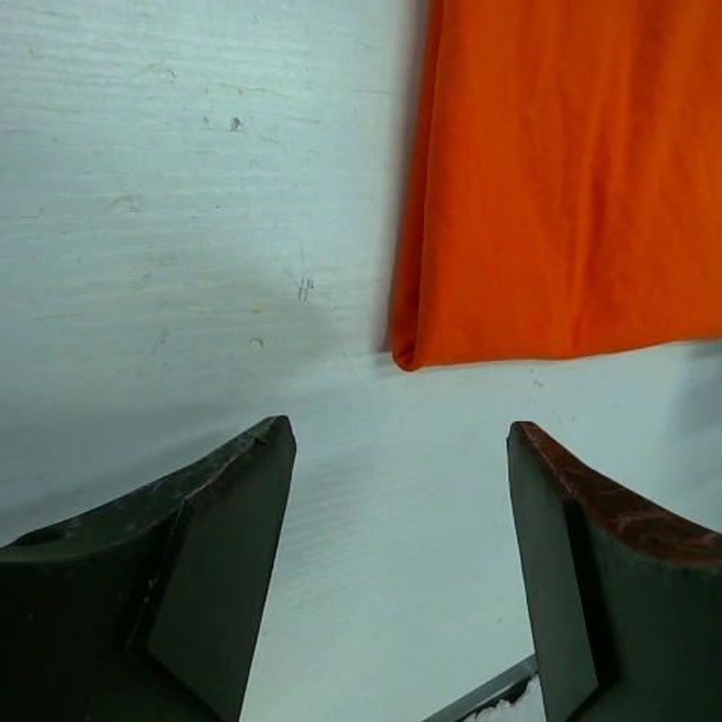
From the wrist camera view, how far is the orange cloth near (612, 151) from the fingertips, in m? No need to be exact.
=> The orange cloth near (612, 151) is 0.13 m away.
